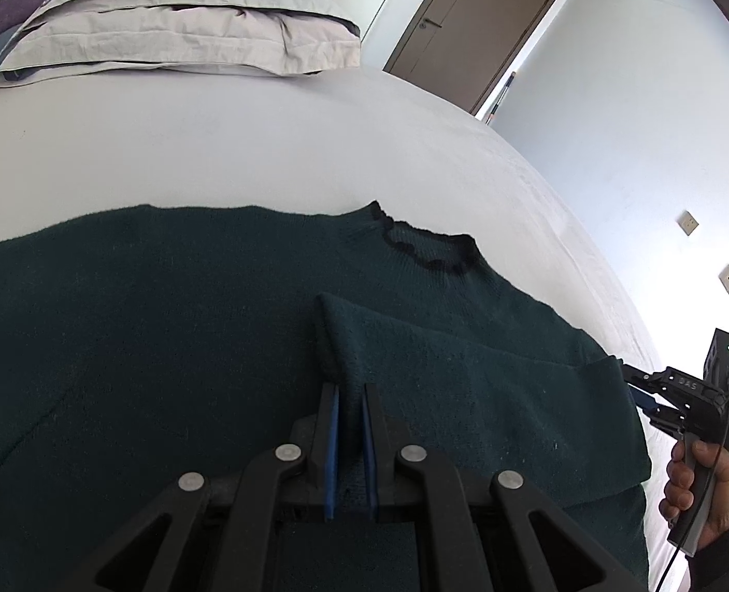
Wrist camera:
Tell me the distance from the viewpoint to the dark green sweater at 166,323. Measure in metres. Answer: 0.115 m
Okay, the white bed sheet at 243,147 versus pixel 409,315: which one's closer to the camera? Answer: Pixel 409,315
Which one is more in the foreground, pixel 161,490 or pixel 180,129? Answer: Pixel 161,490
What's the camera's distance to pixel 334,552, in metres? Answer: 0.093 m
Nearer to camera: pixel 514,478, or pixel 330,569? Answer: Pixel 514,478
